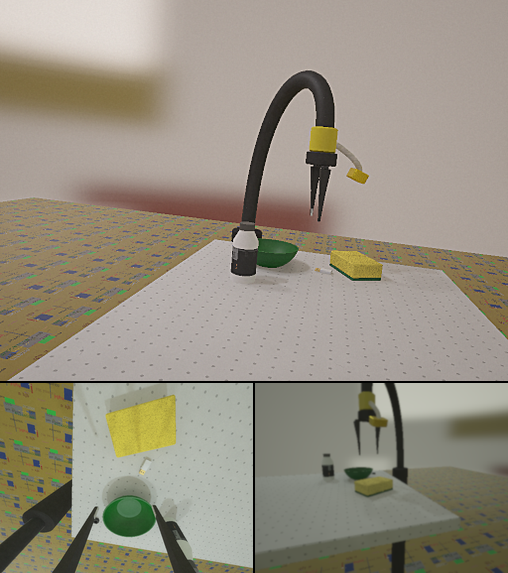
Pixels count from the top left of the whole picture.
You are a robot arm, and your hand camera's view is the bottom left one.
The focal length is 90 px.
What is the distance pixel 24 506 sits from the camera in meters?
1.28

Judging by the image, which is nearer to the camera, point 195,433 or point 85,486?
point 195,433

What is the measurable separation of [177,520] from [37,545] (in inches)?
97.62

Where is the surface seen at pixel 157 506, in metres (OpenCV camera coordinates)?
(0.089, 0.082, 0.258)

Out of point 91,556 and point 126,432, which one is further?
point 91,556

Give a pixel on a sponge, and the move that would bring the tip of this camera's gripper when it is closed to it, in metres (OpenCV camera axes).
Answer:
(143, 426), offset (0.030, -0.123, 0.030)

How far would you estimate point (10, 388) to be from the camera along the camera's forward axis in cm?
77.4

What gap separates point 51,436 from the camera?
3.011ft

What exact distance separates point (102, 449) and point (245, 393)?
28.1cm

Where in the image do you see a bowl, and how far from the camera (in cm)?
[129, 517], 26.9 cm

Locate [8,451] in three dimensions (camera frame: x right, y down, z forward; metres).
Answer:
(-1.302, -0.291, 0.984)

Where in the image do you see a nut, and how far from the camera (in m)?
(96,520), 0.271 m

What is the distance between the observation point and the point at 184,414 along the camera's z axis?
0.17 m

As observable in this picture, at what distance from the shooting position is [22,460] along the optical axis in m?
1.02

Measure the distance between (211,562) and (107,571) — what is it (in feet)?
7.02

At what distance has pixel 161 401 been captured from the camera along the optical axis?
135 mm

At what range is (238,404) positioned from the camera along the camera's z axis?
16.4 cm

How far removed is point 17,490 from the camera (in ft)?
3.86

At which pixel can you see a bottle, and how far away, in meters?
(180, 540), 0.209 meters

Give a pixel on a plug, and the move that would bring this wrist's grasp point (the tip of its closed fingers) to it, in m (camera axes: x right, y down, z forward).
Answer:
(145, 467), offset (0.044, -0.063, 0.087)

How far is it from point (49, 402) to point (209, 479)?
1276mm

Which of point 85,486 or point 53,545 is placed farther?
point 53,545
